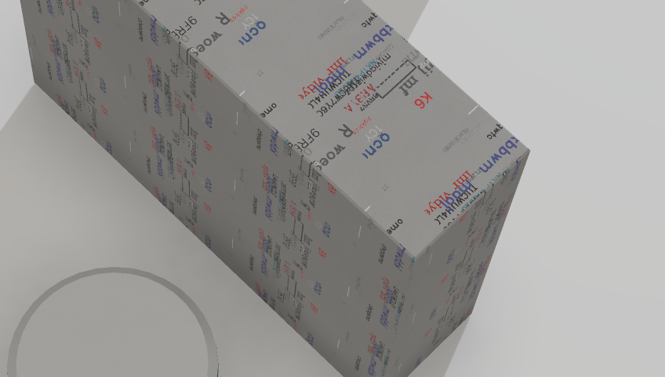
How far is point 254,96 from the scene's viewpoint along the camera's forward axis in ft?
2.355

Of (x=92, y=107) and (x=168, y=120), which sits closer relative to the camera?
(x=168, y=120)

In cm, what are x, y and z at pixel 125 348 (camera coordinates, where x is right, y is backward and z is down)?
(-8.4, -82.3, 6.4)

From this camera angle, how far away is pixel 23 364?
2.683ft

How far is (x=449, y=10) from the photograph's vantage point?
932mm

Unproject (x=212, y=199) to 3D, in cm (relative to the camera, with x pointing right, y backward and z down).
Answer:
(-4.9, -82.5, 0.4)

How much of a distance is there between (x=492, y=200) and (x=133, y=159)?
0.201 metres

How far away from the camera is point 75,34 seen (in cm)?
80.9

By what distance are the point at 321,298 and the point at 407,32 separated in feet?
0.555

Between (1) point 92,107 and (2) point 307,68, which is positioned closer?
(2) point 307,68

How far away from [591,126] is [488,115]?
0.202m

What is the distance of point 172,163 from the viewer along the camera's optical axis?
0.833 m

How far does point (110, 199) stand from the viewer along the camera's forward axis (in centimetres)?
88.6

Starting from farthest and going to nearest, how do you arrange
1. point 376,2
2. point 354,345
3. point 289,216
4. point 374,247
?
point 376,2
point 354,345
point 289,216
point 374,247

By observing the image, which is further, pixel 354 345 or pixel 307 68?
pixel 354 345

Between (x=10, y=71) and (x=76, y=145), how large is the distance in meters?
0.047

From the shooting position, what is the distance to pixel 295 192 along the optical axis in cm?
74.2

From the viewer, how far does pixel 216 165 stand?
79.0 cm

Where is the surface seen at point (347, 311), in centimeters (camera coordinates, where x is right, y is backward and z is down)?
(0.6, -79.3, 4.8)

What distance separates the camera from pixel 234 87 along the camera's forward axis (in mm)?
719

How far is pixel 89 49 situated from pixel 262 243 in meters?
0.103

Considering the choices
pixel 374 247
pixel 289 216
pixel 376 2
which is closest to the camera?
pixel 374 247

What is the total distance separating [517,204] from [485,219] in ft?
0.507
